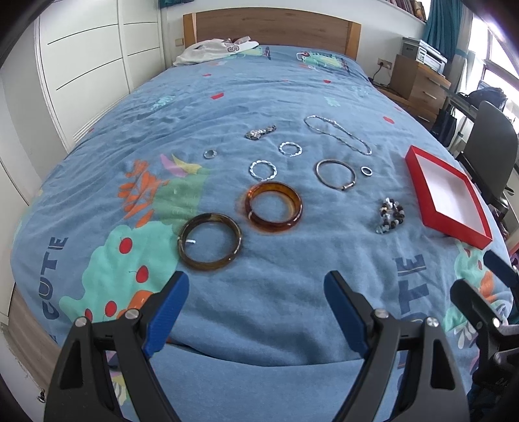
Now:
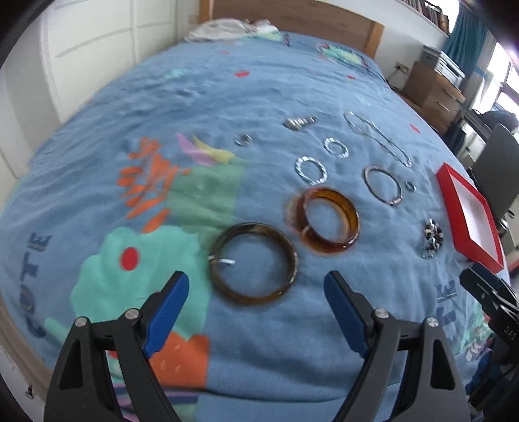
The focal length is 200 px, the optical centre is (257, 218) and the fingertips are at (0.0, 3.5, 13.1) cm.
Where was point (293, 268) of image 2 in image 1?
[237, 243]
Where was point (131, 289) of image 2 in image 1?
[125, 265]
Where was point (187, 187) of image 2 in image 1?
[166, 193]
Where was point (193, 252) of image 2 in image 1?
[168, 237]
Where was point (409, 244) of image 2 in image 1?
[359, 222]
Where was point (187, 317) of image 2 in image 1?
[157, 278]
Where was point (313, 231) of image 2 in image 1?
[255, 215]
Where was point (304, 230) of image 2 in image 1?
[249, 216]
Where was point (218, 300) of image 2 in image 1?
[181, 267]
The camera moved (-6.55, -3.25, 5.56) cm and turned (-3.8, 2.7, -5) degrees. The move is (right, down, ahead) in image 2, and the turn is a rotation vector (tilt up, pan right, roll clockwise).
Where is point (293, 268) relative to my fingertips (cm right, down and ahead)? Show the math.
Match in image 1: (237, 243)
Lens distortion: small
Corrected for the turn = (237, 243) rotated by (3.8, -2.7, 5) degrees = (226, 227)
Disparity in x = 226 - 293 = -67 px
Pixels from centre = 226 - 257 = -31 px
Depth = (focal length * move right - pixels from centre * move ahead) / disparity = (200 * (-6.55) - (-31) * 5.56) / (-67) = (-1310 - (-172.36)) / (-67) = -1137.64 / (-67) = 17.0 cm
Right of the camera ~ 3.2 cm
Down from the camera ~ 4.4 cm
From the fingertips = (right, down, depth) - fingertips = (3.2, 4.4, 17.0) - (0.0, 3.5, 13.1) = (3.2, 0.9, 3.9) cm
Between the fingers? no
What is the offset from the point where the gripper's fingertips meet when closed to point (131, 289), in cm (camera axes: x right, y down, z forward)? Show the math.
Match in image 1: (125, 265)
Lens distortion: too large to triangulate
Estimated depth ~ 14.5 cm
Right of the camera ~ -11.3 cm
Down from the camera ~ 6.3 cm
From the fingertips = (right, down, depth) - fingertips = (-11.3, 6.3, 14.5) - (0.0, 3.5, 13.1) = (-11.3, 2.8, 1.4) cm
Between the fingers? no
